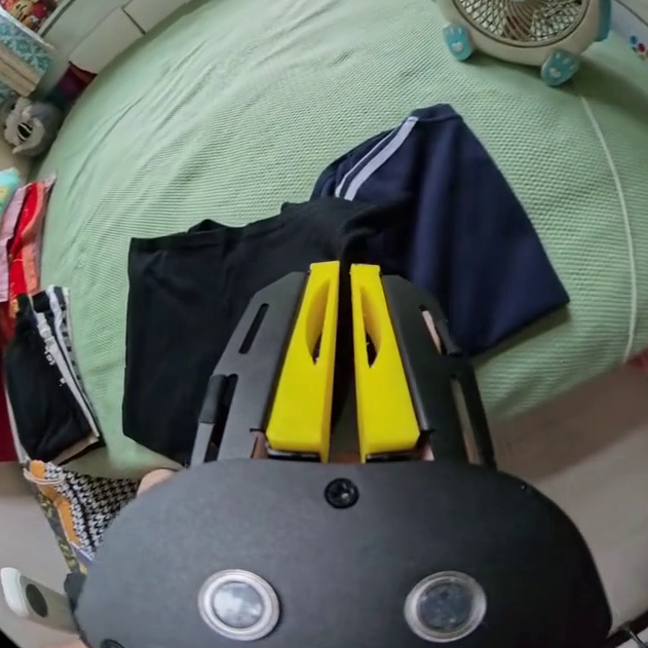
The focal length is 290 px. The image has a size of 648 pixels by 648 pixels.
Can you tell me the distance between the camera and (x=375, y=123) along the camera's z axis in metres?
0.352

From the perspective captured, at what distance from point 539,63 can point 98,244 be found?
38.61 inches

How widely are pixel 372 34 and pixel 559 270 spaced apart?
0.551 meters

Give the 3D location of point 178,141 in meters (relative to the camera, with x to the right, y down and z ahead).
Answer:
(-0.335, -0.383, 0.506)

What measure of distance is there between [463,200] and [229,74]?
61.5 centimetres

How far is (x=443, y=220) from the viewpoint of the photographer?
11.78 inches

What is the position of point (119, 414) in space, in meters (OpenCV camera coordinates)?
(-0.443, 0.210, 0.532)

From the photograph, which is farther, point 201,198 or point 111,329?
point 111,329

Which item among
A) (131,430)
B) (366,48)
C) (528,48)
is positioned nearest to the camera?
(528,48)

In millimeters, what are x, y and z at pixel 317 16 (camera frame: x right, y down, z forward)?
(-38, -701, 418)

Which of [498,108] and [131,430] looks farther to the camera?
[131,430]

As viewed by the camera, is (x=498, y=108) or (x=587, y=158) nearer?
(x=587, y=158)

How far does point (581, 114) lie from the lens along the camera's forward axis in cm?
23.7

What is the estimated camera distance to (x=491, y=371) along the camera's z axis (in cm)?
31.0

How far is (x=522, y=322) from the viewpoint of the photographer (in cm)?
27.8

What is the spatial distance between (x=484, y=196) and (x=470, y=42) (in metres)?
0.296

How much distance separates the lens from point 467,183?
0.291m

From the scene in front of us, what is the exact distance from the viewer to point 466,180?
0.291 metres

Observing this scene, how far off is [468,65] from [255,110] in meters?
0.398

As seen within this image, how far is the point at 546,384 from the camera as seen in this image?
299 mm

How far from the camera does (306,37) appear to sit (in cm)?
42.2

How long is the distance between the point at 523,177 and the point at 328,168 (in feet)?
0.875

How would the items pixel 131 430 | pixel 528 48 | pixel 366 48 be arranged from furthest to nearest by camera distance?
pixel 131 430
pixel 366 48
pixel 528 48
